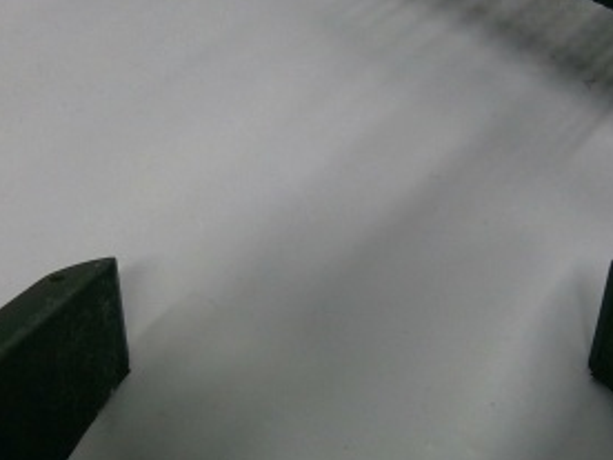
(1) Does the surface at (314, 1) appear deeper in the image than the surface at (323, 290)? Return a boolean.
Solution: True
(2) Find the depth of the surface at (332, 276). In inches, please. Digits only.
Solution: 5.2
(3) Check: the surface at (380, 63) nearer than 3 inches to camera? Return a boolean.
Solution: False
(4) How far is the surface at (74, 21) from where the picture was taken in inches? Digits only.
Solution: 7.2
